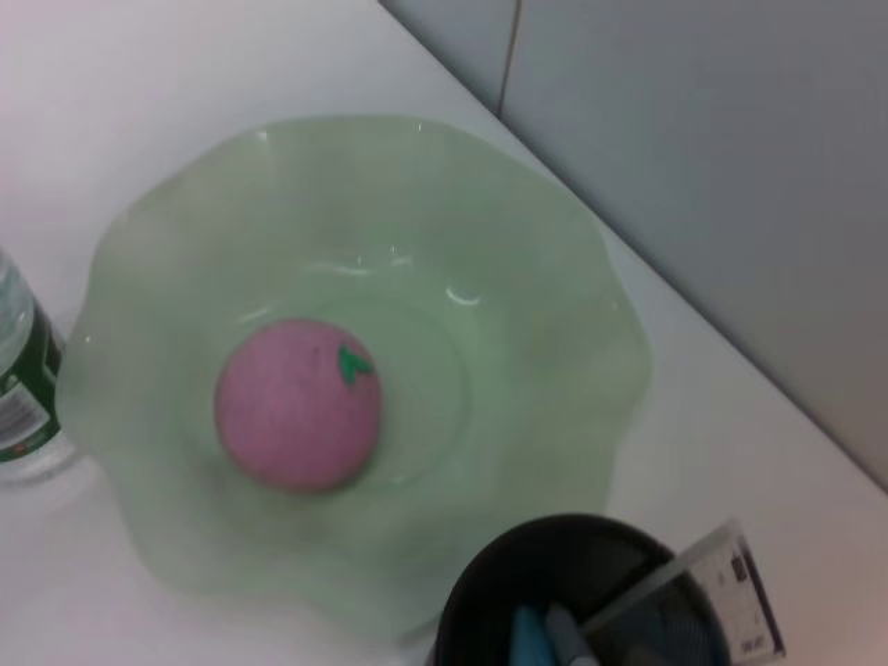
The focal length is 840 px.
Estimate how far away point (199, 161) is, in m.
0.345
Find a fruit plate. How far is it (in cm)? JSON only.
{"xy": [584, 321], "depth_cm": 35.4}
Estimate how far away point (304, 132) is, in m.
0.359
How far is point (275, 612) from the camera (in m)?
0.321
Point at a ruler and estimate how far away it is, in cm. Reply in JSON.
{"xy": [694, 575], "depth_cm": 22.7}
